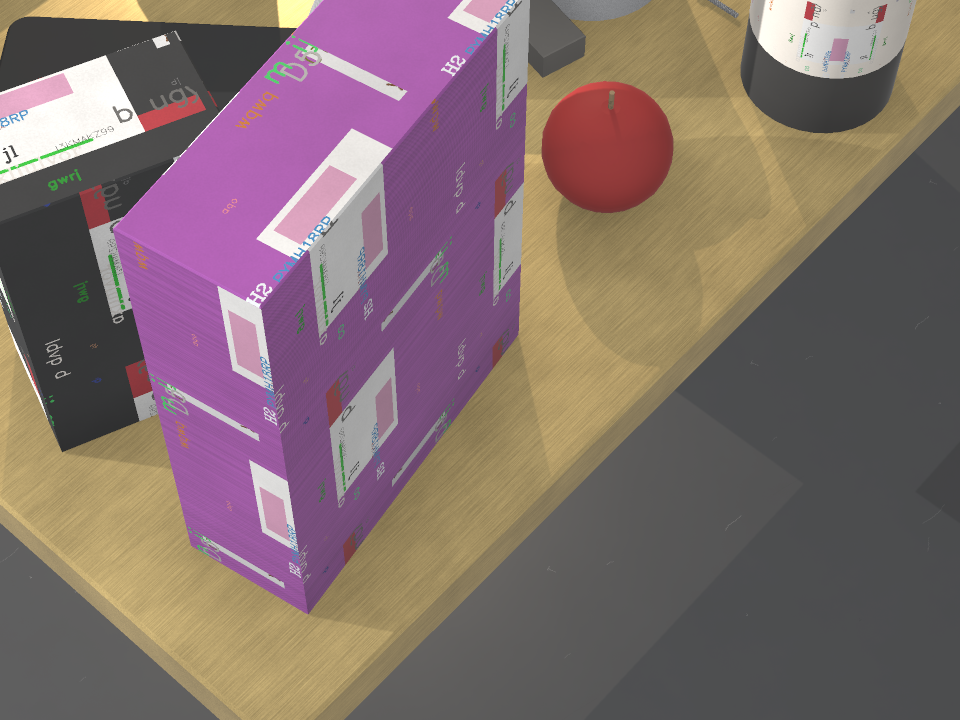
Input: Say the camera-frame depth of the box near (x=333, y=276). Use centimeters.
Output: 68.7 centimeters
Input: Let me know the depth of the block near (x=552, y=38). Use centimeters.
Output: 98.8 centimeters
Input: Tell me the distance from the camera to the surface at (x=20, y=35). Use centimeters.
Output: 99.8 centimeters
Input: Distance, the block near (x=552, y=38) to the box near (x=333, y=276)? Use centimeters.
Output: 34.0 centimeters
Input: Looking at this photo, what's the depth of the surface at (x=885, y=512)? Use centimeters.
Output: 172.0 centimeters
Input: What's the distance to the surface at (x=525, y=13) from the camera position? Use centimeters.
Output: 73.1 centimeters
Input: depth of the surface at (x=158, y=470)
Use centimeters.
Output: 87.0 centimeters
